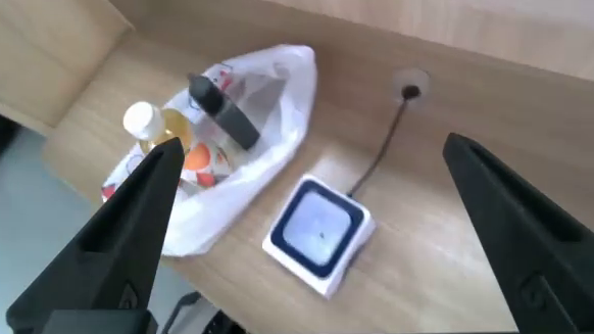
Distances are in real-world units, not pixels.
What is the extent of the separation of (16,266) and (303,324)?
1.507 meters

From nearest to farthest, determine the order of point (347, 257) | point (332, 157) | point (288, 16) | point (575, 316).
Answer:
1. point (575, 316)
2. point (347, 257)
3. point (332, 157)
4. point (288, 16)

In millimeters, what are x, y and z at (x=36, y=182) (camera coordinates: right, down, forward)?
(-1195, 71, 1475)

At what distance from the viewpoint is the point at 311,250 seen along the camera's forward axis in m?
0.363

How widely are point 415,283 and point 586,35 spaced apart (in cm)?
31.5

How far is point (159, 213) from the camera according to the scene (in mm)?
99

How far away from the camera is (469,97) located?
0.442 m

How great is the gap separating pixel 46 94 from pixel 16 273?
1.102m

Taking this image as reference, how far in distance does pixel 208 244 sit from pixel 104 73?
0.452 metres

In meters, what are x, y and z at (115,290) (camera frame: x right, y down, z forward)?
(-0.040, 0.027, 0.072)

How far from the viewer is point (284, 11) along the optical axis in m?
0.590

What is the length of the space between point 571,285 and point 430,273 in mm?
331

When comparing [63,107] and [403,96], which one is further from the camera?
[63,107]

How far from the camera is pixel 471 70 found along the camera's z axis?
1.494ft

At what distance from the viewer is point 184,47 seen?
628 mm

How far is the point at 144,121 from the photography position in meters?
0.350

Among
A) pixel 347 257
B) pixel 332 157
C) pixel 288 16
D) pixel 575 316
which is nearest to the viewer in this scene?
pixel 575 316

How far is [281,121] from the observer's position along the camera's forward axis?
481 mm

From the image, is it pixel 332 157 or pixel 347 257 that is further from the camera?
pixel 332 157

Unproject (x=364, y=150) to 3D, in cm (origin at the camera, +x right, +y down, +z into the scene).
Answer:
(9.1, -2.2, 45.1)

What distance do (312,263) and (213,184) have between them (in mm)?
196

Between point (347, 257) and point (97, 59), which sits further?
point (97, 59)

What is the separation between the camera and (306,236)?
369 mm
